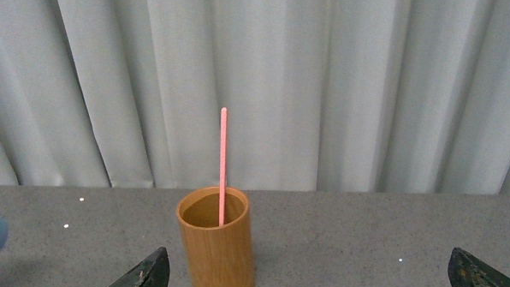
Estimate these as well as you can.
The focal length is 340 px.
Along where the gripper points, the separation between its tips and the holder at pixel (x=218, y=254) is 20.3 centimetres.
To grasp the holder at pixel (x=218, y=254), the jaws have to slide left.
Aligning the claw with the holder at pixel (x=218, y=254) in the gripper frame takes 6.9 centimetres to the left and 18.4 centimetres down.
